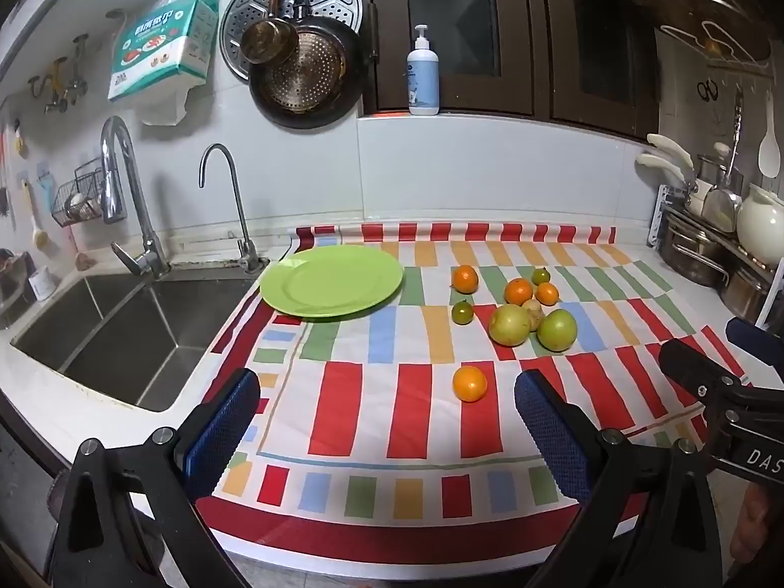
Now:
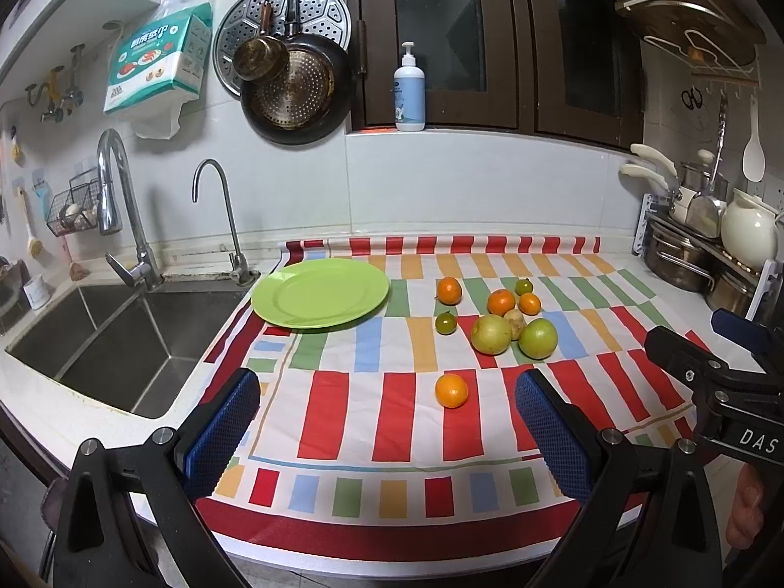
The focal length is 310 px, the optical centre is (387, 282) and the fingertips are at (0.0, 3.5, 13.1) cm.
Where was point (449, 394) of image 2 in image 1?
[467, 387]
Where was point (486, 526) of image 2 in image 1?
[503, 527]
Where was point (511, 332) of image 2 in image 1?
[530, 322]
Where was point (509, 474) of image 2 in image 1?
[528, 472]
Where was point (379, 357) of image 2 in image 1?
[393, 348]
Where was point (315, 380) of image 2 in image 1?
[327, 371]
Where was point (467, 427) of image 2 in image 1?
[485, 422]
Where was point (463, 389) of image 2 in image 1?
[481, 382]
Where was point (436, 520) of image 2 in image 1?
[453, 521]
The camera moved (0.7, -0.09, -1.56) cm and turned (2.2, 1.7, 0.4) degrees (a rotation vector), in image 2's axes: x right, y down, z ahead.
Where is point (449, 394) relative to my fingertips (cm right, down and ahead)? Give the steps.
Same point in image 1: (467, 387)
Lens distortion: too large to triangulate
Estimated depth: about 28.3 cm
Right of the camera: about 6.1 cm
Down from the camera: about 10.8 cm
Offset = (right, down, depth) - fingertips = (6.1, 10.8, 28.3) - (0.0, 3.5, 13.1) = (6.1, 7.3, 15.2) cm
Is that point where the fingertips would close? no
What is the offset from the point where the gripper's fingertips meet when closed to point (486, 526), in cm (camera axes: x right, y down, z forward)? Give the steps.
Same point in image 1: (503, 527)
Lens distortion: too large to triangulate
Estimated depth: about 17.6 cm
Right of the camera: about 7.7 cm
Down from the camera: about 19.0 cm
Offset = (right, down, depth) - fingertips = (7.7, 19.0, 17.6) - (0.0, 3.5, 13.1) = (7.7, 15.5, 4.5) cm
Is that point where the fingertips would close? no
